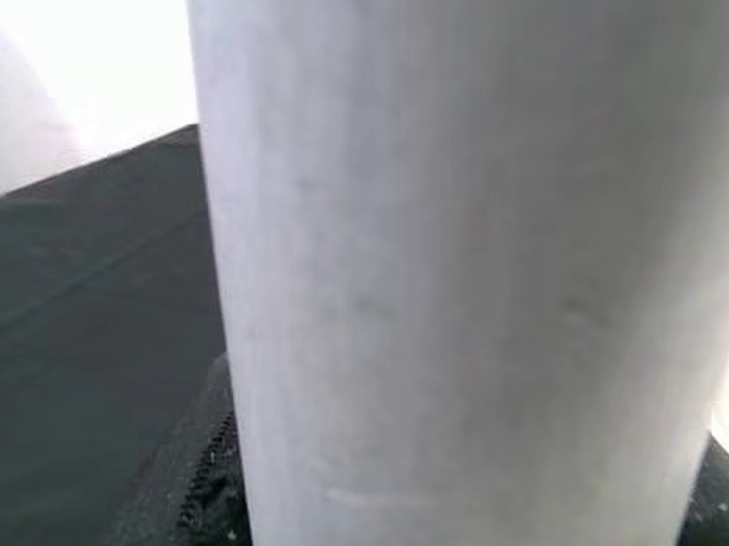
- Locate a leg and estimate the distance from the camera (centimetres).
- x=484, y=243, 4.6cm
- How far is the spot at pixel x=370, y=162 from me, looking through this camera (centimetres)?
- 4.5cm
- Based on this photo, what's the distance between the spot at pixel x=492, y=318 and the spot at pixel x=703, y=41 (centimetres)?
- 2.3cm
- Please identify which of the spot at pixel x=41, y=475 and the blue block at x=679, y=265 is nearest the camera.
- Can't see any blue block
